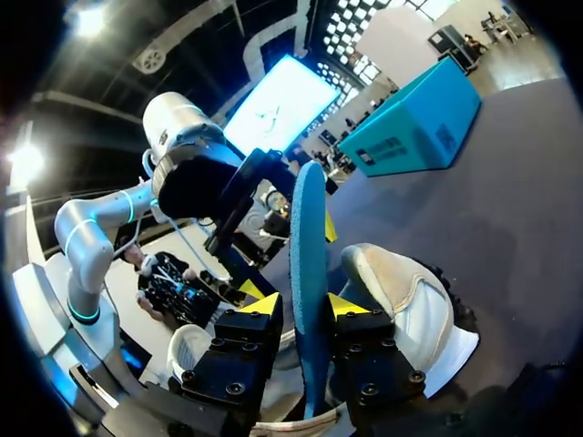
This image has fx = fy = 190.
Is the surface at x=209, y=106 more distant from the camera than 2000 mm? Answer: Yes
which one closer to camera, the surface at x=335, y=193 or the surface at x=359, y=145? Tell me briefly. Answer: the surface at x=359, y=145
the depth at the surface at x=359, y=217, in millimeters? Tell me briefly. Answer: Looks like 437 mm.
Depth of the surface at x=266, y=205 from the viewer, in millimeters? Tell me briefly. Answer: About 3177 mm.
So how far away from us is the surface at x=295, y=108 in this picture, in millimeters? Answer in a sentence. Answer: The surface at x=295, y=108 sits about 1446 mm away.
